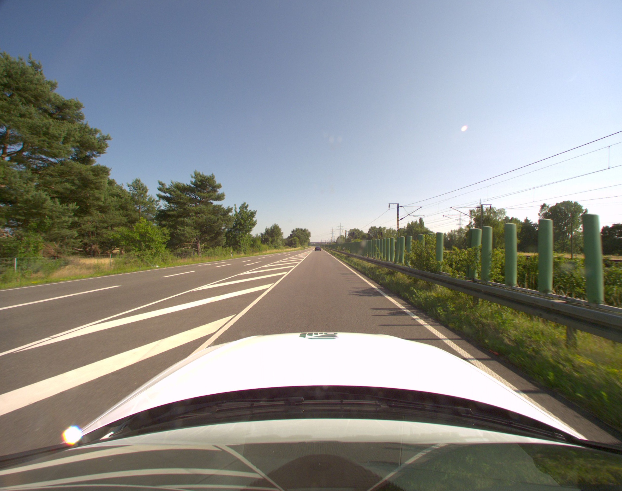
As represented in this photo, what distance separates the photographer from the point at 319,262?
68.8ft

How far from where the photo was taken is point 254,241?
170 ft

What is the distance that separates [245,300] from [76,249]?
2884 cm

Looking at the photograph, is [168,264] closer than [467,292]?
No

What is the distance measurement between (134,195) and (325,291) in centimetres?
4067

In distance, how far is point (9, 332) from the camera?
167 inches

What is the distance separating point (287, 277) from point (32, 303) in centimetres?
822

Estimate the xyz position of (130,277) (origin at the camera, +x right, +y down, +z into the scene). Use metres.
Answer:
(-9.85, 1.76, 12.41)

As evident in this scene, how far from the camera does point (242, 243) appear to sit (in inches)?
1608

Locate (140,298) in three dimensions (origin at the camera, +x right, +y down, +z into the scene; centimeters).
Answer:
(-525, 161, 698)

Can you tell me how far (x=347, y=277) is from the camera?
11.1 meters

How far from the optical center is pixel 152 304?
6.35m

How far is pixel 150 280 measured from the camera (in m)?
11.3

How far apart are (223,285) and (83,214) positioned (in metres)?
24.4

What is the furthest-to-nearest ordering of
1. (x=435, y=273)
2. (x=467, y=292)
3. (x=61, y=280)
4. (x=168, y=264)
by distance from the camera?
(x=168, y=264) → (x=61, y=280) → (x=435, y=273) → (x=467, y=292)

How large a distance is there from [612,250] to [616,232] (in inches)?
209

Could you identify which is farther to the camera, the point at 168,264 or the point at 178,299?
the point at 168,264

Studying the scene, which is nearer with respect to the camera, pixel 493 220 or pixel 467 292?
pixel 467 292

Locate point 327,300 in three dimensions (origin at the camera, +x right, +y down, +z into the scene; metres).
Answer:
(0.33, 1.55, 6.48)

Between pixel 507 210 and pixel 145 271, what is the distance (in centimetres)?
8144

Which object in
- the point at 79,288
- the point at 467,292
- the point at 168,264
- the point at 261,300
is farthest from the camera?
the point at 168,264

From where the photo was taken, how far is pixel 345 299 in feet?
21.7

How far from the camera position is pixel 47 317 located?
5210mm
